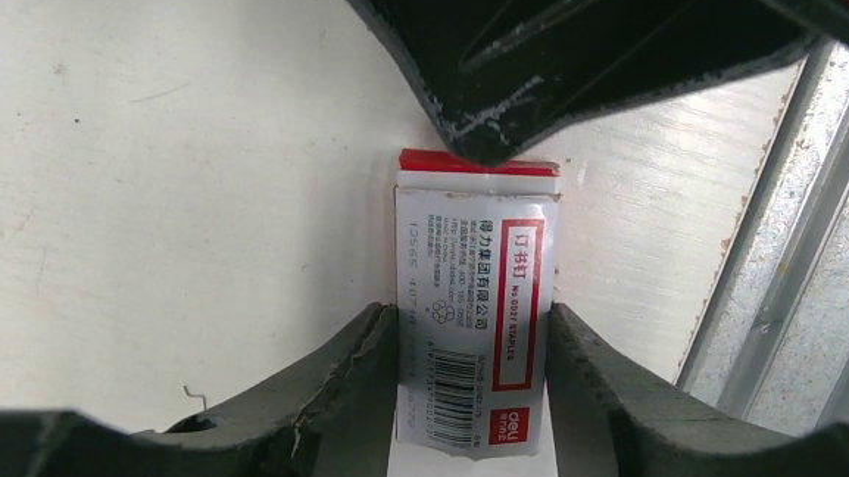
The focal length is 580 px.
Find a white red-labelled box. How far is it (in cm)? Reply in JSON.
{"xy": [475, 227], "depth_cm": 13.0}
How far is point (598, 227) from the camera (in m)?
0.145
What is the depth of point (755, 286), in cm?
15.2
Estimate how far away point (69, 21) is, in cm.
13.6
